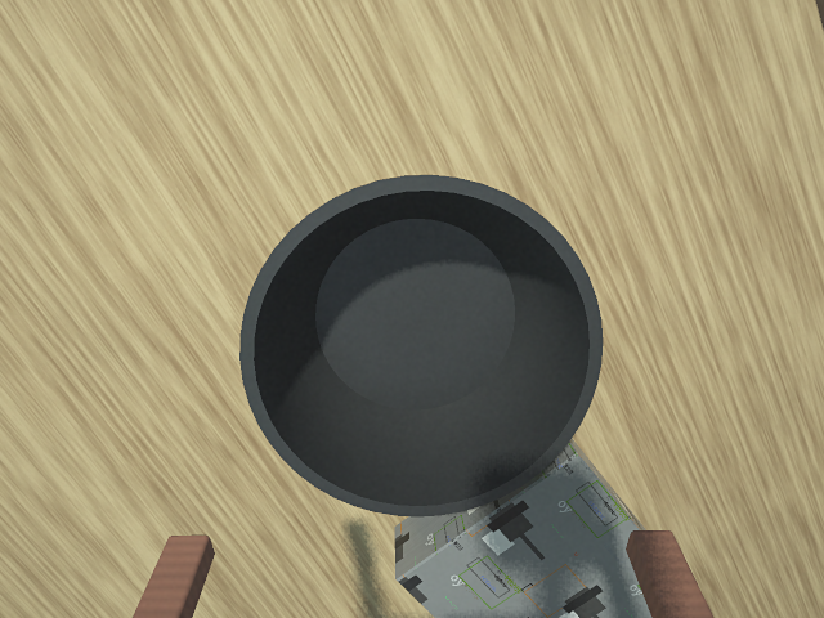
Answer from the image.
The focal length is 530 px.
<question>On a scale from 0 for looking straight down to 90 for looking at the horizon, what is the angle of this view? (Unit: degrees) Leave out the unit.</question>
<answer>16</answer>
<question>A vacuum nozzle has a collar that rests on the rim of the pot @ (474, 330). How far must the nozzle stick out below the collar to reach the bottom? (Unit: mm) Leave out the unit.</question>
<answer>47</answer>
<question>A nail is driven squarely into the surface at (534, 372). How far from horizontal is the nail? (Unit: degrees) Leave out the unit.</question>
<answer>22</answer>
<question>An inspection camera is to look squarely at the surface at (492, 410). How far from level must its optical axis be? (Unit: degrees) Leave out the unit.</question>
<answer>27</answer>
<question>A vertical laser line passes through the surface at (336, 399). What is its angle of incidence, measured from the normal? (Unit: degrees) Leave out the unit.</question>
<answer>59</answer>
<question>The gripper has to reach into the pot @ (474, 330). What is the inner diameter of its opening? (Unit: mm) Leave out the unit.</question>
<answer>109</answer>
